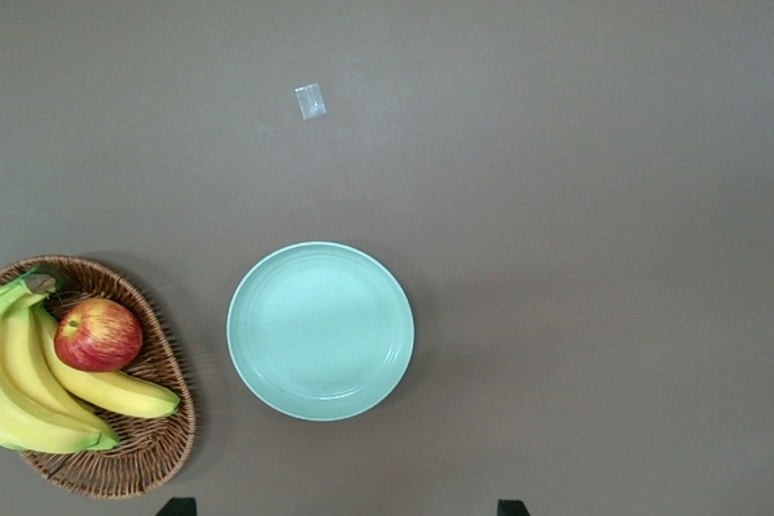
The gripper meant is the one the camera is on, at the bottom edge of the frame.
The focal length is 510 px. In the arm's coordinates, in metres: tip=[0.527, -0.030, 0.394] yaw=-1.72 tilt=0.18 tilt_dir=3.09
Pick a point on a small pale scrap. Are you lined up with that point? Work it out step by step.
Small pale scrap: pixel (311, 101)
Going straight down, the gripper lands at: (364, 281)
Offset right in the image ≈ -0.048 m
Offset up in the image ≈ 0.182 m
Image right, in the arm's axes = (cos(yaw), sin(yaw)) = (cos(-1.72), sin(-1.72)) = (-0.149, -0.989)
Image up, in the arm's axes = (-sin(yaw), cos(yaw)) = (0.989, -0.149)
Move = offset right × image right + offset up × image up = -0.048 × (-0.149, -0.989) + 0.182 × (0.989, -0.149) = (0.187, 0.020) m
Target = tip + move = (0.527, -0.030) + (0.187, 0.020) = (0.714, -0.010) m
Length of the move = √(0.187² + 0.020²) = 0.188 m
Lined up (within 0.02 m)? 0.188 ≥ 0.02, so no
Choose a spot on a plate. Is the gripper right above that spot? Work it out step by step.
Plate: pixel (319, 332)
Going straight down, the gripper lands at: (364, 281)
Offset right in the image ≈ -0.050 m
Offset up in the image ≈ -0.055 m
Image right, in the arm's axes = (cos(yaw), sin(yaw)) = (cos(-1.72), sin(-1.72)) = (-0.149, -0.989)
Image up, in the arm's axes = (-sin(yaw), cos(yaw)) = (0.989, -0.149)
Move = offset right × image right + offset up × image up = -0.050 × (-0.149, -0.989) + (-0.055) × (0.989, -0.149) = (-0.047, 0.058) m
Target = tip + move = (0.527, -0.030) + (-0.047, 0.058) = (0.480, 0.028) m
Length of the move = √((-0.047)² + 0.058²) = 0.075 m
Lined up (within 0.02 m)? 0.075 ≥ 0.02, so no
